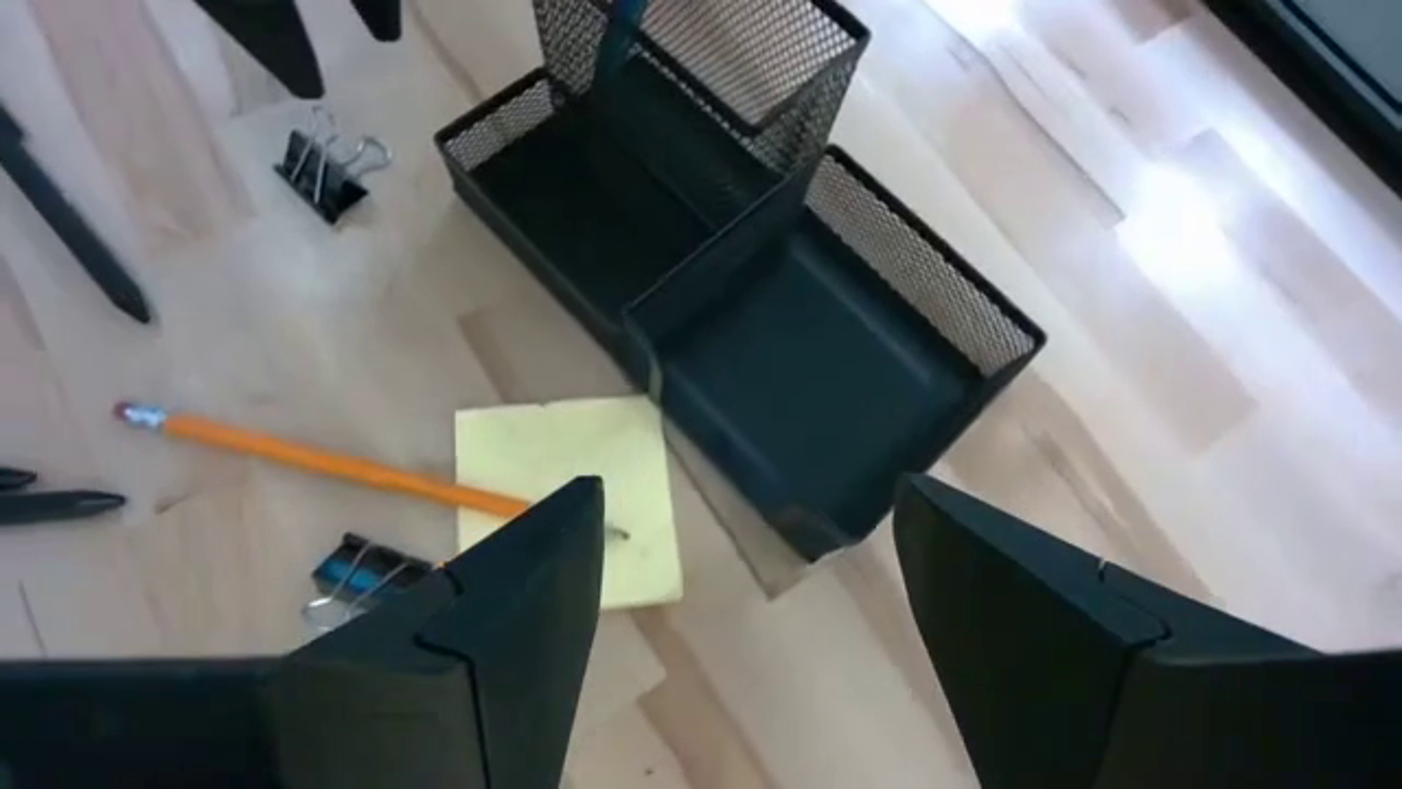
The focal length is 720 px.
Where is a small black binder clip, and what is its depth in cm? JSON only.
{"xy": [323, 176], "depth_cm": 28.8}
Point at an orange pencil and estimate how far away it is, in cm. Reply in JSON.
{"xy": [187, 426], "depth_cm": 25.1}
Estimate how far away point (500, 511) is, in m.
0.252
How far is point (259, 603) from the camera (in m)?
0.240
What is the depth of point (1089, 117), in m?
0.336
